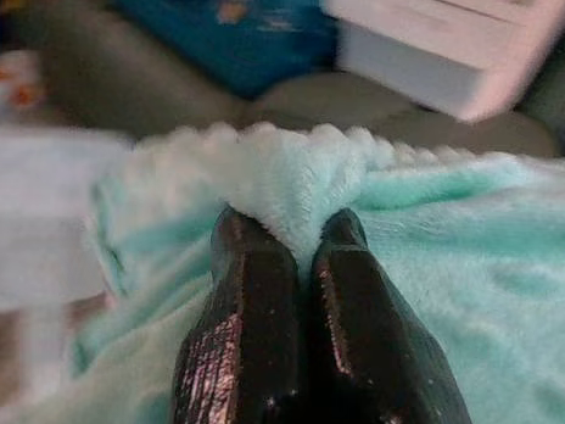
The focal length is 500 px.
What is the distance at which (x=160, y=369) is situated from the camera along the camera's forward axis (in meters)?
0.079

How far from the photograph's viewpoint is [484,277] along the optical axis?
110mm

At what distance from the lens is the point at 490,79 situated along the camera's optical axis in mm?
869

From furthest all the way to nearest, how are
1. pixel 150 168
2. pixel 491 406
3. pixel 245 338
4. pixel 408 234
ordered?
pixel 150 168, pixel 408 234, pixel 491 406, pixel 245 338

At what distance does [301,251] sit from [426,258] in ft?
0.134

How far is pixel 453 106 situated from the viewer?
0.937 metres

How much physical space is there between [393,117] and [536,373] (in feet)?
2.741

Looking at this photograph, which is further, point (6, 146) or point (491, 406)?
point (6, 146)

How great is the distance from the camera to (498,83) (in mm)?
911

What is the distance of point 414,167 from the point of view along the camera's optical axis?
0.391 ft

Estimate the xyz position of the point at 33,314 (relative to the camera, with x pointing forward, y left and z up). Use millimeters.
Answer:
(510, 262, -108)

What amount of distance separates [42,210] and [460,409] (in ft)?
1.541

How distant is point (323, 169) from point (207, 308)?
0.037 metres

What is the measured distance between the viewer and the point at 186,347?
67 millimetres

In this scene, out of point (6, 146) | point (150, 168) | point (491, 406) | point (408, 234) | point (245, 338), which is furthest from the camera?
point (6, 146)

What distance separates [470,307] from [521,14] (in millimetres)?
879

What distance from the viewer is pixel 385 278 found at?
7.4 centimetres

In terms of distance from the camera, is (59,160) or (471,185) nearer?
(471,185)

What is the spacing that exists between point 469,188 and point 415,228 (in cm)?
2.3

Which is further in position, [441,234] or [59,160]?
[59,160]

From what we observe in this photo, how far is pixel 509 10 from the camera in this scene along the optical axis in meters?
0.831

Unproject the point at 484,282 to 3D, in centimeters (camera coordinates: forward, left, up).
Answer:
(10.9, -4.3, -1.5)

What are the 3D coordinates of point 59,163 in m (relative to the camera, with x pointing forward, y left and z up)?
(0.450, 0.209, 0.045)
